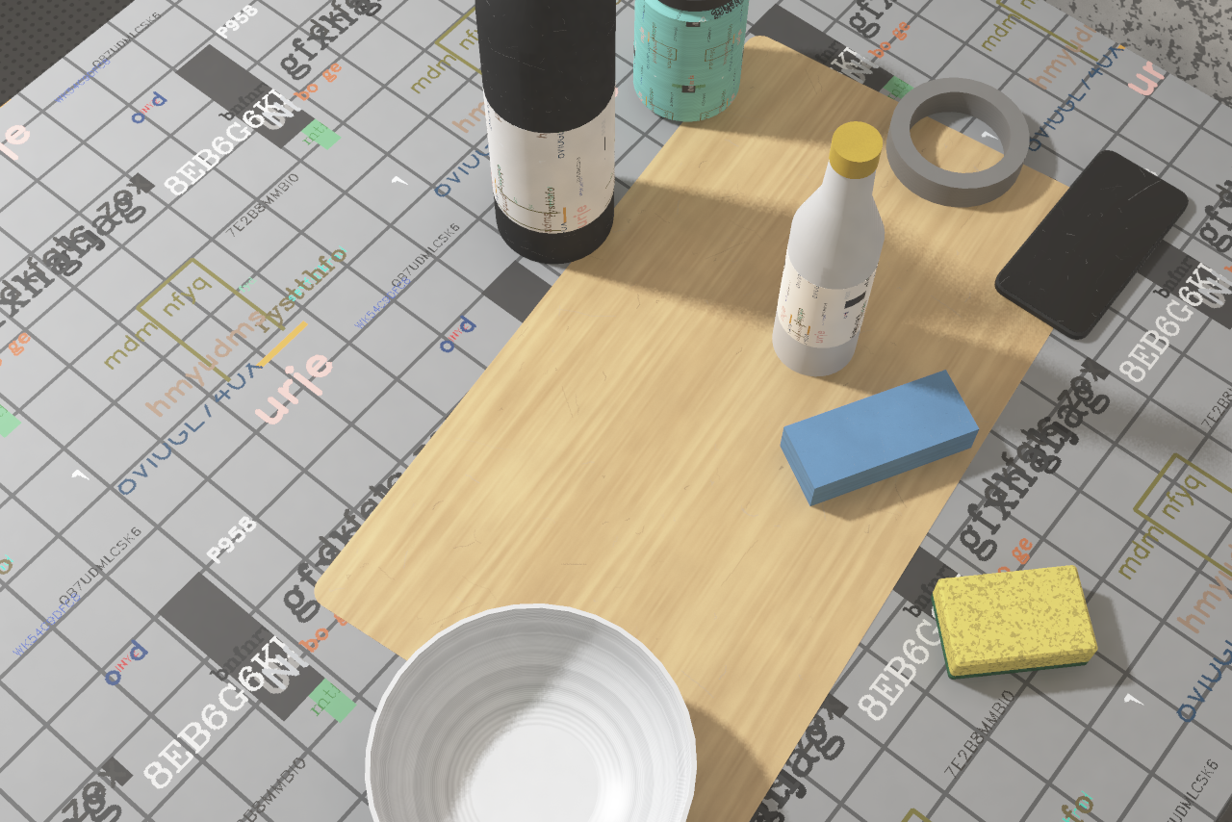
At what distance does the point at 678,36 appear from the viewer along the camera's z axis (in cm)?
119.2

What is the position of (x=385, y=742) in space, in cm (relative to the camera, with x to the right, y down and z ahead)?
(-13.9, 20.0, 100.3)

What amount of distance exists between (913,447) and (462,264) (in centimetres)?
35.4

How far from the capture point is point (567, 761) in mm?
1041

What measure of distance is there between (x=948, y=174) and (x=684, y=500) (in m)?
0.325

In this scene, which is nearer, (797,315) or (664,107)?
(797,315)

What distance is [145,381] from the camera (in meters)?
1.173

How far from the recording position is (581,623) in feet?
3.379

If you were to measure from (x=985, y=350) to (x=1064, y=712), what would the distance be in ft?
0.879

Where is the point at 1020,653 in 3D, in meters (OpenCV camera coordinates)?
(0.256, 0.153, 1.052)

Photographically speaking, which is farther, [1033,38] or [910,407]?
[1033,38]

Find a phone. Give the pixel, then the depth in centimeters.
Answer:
[1090, 244], 122.2 centimeters

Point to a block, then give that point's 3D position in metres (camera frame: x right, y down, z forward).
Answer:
(878,437), at (0.177, 0.018, 1.124)

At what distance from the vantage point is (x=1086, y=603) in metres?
1.070

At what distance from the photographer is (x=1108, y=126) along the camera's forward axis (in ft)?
4.215

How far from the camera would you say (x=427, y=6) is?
4.387 feet

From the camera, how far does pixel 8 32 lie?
98.22 inches

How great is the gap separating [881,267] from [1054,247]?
0.128m
